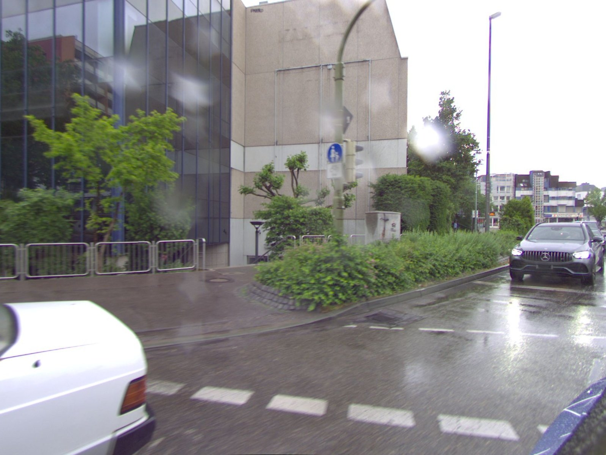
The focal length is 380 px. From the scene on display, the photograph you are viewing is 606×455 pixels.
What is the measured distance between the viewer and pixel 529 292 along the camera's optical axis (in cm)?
888

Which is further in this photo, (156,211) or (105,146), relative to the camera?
(156,211)

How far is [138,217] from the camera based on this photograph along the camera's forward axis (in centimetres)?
1036

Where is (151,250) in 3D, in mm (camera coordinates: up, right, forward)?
(-591, -4061, 9791)

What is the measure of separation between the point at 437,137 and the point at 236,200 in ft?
67.0

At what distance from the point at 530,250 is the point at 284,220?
7757 mm

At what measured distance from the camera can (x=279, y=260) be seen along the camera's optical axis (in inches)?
311

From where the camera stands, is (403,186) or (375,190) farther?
(375,190)

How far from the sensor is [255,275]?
784 centimetres

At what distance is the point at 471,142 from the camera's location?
3312cm

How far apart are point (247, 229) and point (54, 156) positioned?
55.0 ft

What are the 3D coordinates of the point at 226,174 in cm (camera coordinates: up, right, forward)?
(347, -521, 2524)

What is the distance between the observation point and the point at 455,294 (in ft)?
34.9

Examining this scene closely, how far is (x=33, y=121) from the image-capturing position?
814cm

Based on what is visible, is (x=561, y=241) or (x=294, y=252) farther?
(x=561, y=241)

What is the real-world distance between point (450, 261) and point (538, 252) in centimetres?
236

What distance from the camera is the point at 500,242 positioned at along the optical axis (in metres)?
15.3

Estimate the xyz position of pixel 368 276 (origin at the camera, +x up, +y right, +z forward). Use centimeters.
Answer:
(-91, 124, 730)

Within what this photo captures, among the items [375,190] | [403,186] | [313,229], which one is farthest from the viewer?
[375,190]

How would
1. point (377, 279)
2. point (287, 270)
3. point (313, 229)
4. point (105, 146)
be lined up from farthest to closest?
point (313, 229) → point (105, 146) → point (377, 279) → point (287, 270)

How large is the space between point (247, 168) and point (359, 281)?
62.5 ft

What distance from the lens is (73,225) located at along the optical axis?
11484mm

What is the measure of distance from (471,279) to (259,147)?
17194mm
